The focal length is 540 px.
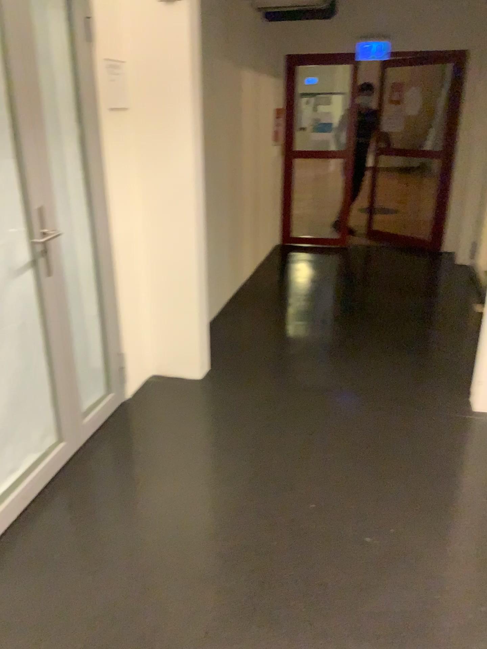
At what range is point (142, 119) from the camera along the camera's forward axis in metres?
2.66

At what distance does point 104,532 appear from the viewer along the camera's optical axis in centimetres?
205

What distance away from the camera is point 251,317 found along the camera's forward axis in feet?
13.7

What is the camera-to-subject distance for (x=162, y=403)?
9.67 feet

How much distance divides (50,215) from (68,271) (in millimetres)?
387

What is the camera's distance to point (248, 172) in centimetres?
456

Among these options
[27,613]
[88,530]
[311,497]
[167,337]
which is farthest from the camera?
[167,337]

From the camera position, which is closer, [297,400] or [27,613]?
[27,613]

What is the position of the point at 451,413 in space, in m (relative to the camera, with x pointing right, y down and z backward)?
(1.09, 0.50, -2.83)

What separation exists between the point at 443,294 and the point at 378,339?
133 centimetres

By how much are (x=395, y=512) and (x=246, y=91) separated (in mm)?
3411

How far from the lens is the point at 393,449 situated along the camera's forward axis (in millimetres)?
2537

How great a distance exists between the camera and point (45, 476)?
2.28 metres

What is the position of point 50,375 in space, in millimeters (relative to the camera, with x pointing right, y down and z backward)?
(-831, 251, -2350)

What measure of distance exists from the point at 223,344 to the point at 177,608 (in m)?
2.07

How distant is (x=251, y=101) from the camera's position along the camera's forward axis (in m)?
4.45

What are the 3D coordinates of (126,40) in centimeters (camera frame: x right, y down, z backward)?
(-52, -125, -244)

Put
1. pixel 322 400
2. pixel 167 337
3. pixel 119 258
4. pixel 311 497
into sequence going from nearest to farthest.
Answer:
pixel 311 497 < pixel 119 258 < pixel 322 400 < pixel 167 337

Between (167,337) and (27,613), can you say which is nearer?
(27,613)

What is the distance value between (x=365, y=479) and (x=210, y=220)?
1.64m

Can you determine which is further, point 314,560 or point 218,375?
point 218,375

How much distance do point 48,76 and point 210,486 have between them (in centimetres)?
186

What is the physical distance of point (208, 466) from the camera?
2.42 metres
